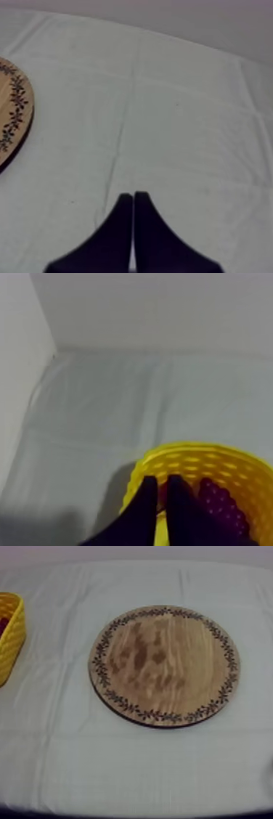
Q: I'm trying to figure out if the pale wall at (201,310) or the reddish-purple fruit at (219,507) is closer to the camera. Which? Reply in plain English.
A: The reddish-purple fruit is closer.
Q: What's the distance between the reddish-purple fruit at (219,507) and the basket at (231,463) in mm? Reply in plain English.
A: Straight line: 62 mm.
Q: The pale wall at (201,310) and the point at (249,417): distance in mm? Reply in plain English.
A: Just about 209 mm.
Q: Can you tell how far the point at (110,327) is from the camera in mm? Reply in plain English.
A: About 541 mm.
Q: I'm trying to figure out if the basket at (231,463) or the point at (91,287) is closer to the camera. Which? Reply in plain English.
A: The basket at (231,463) is nearer the lens.
